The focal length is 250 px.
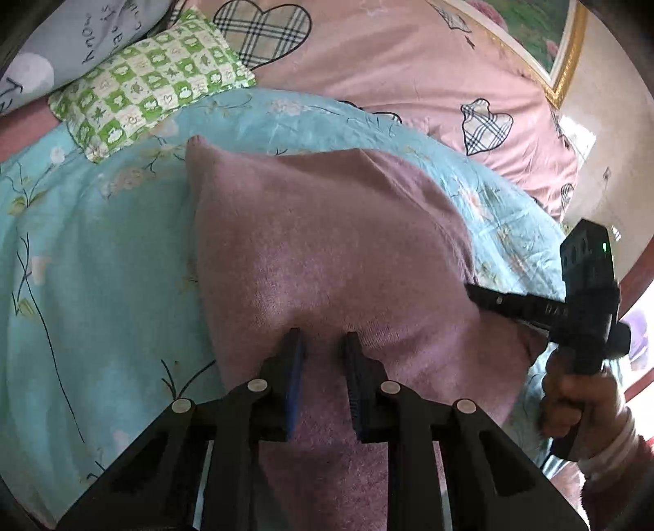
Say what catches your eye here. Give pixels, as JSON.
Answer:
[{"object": "turquoise flowered quilt", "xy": [102, 266]}]

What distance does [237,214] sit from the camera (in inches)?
5.54

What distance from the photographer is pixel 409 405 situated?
0.068 metres

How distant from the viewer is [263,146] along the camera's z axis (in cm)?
30.6

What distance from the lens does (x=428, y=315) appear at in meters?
0.134

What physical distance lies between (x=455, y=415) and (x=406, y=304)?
3.00 inches

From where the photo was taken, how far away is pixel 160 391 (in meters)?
0.102

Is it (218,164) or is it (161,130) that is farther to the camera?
(161,130)

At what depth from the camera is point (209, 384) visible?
0.377 ft

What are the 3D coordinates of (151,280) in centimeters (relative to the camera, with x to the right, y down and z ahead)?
(-11.5, 0.3, 14.4)

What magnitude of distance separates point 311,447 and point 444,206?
0.745 feet

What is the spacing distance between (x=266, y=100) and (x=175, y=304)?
1.334ft

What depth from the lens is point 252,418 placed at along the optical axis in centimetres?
6.4

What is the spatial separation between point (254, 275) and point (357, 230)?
7.1 cm

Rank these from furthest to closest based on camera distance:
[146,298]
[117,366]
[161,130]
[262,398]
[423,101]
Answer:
[423,101] → [161,130] → [146,298] → [117,366] → [262,398]

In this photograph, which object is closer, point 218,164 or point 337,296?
point 337,296

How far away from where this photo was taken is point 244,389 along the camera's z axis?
0.243 feet

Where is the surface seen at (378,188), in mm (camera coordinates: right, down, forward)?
(48, -74, 203)
